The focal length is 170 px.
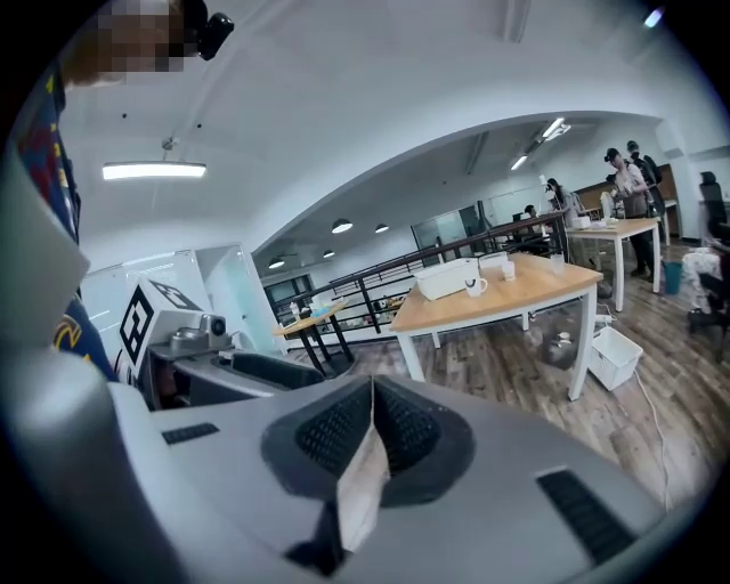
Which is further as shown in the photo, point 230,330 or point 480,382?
point 230,330

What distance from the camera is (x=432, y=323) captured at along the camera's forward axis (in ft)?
2.31

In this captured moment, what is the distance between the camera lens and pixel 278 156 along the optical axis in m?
2.18

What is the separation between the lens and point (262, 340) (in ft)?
10.34

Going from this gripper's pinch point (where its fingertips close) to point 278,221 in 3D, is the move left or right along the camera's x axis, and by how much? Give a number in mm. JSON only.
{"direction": "left", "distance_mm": 1544}

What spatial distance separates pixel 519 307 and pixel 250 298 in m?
3.83

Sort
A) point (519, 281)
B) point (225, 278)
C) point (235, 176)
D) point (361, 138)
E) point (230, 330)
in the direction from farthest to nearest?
point (230, 330) → point (225, 278) → point (235, 176) → point (361, 138) → point (519, 281)

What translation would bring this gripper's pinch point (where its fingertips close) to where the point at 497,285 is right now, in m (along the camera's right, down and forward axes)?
(0.647, -0.068, 0.657)

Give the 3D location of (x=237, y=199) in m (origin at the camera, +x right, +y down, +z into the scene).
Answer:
(-2.680, -1.784, 2.660)

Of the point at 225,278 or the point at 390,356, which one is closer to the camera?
the point at 390,356

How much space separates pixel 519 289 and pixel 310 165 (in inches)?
109.20

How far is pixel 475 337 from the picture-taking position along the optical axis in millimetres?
1614

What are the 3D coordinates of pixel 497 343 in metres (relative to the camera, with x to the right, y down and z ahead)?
(1.169, 0.517, 1.353)

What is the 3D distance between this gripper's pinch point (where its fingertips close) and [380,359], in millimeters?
1935

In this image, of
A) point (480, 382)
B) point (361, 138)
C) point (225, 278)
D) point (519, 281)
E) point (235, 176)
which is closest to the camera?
point (519, 281)

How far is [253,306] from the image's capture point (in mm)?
2967

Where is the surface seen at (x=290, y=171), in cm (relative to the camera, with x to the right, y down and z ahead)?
(-128.5, -182.8, 222.1)

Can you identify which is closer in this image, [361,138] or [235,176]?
[361,138]

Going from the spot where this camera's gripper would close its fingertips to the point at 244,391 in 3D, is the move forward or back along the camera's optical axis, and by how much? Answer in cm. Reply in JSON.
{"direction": "back", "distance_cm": 2.7}

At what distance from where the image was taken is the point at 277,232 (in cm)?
259.8

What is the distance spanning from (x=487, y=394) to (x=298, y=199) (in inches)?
122.81

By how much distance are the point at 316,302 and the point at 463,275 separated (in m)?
1.48

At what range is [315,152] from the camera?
2.00 m

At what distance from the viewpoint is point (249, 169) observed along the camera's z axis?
2.31 meters

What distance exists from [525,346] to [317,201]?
2.89 m

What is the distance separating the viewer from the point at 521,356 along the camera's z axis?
3.502 feet

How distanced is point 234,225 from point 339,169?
2264 millimetres
